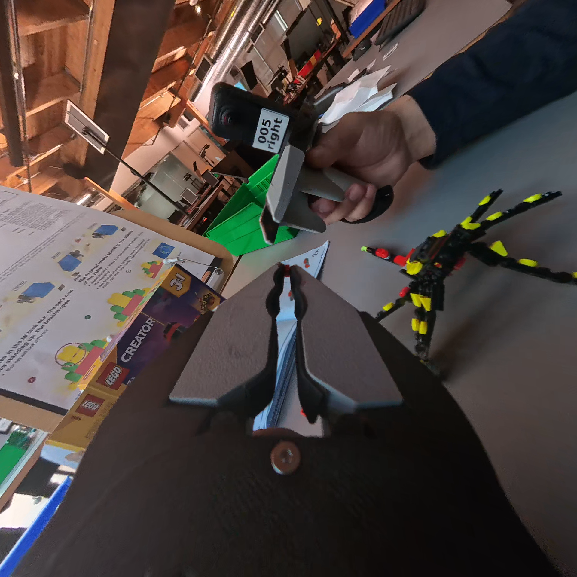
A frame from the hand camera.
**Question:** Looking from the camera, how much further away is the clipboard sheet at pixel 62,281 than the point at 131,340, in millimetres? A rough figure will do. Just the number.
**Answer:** 94

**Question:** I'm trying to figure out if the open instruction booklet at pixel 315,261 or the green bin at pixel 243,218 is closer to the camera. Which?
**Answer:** open instruction booklet

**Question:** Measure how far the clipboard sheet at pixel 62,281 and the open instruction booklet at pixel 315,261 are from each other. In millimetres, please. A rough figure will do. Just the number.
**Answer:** 362

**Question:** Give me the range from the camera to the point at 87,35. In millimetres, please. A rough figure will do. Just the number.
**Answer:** 3371

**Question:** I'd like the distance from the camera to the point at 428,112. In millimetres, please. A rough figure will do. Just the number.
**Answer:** 231

